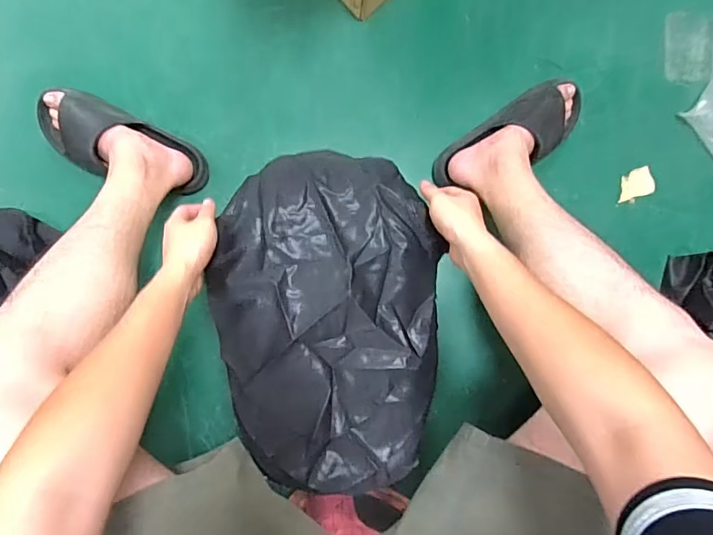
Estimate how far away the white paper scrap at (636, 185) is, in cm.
90.5
